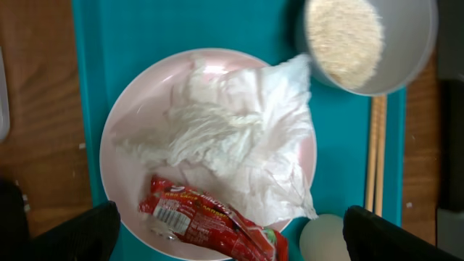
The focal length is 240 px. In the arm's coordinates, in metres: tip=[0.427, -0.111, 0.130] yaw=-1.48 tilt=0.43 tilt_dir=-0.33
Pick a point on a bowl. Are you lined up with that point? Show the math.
Bowl: at (409, 17)
Going straight down, the gripper lands at: (205, 158)
Error right in the image ~ 0.172 m
Error up in the image ~ 0.128 m
Image right, in the arm's axes = (cos(yaw), sin(yaw)) = (cos(-1.48), sin(-1.48)) = (0.091, -0.996)
Image up, in the arm's axes = (-sin(yaw), cos(yaw)) = (0.996, 0.091)
Move = error right * image right + error up * image up = 0.172 * (0.091, -0.996) + 0.128 * (0.996, 0.091) = (0.143, -0.160) m
Goal = tip + move = (0.427, -0.111) + (0.143, -0.160) = (0.570, -0.271) m
Distance to move = sqrt(0.143**2 + (-0.160)**2) = 0.215 m
Lined up (within 0.02 m)? 0.215 >= 0.02, so no
